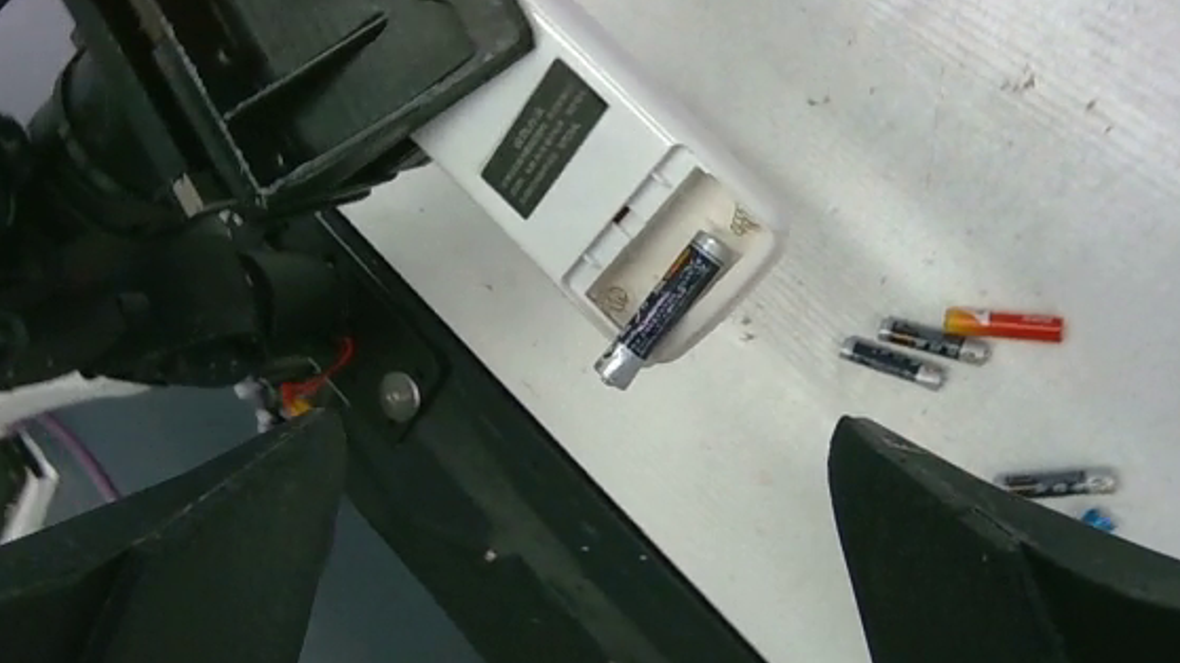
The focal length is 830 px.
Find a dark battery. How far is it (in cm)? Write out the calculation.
Position in the image: (663, 307)
Edges: (603, 379), (721, 241)
Span in pixels = √((721 - 603)² + (379 - 241)²) = 182 px
Physical span ≈ 4.3 cm
Distance = focal length · physical span / span in pixels = 830 · 4.3 / 182 = 19.6 cm
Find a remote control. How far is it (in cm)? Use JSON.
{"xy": [594, 201], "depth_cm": 19.7}
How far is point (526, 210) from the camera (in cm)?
20.5
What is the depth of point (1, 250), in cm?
25.8
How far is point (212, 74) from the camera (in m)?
0.207
